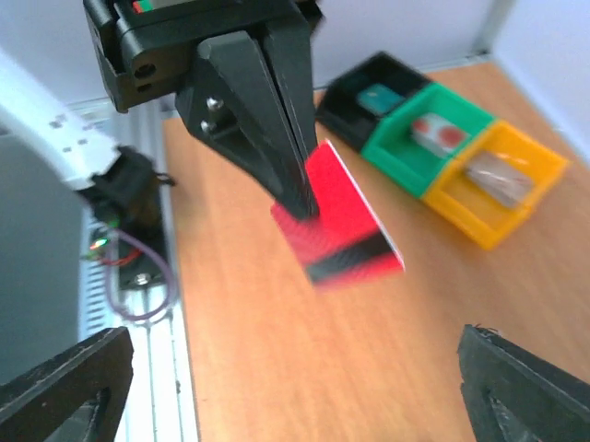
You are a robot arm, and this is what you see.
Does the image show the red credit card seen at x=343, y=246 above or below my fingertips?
Above.
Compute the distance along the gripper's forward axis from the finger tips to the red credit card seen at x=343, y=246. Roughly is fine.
6 centimeters.
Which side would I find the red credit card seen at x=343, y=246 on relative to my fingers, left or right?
Right.
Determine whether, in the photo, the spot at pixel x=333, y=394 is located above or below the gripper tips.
Below.
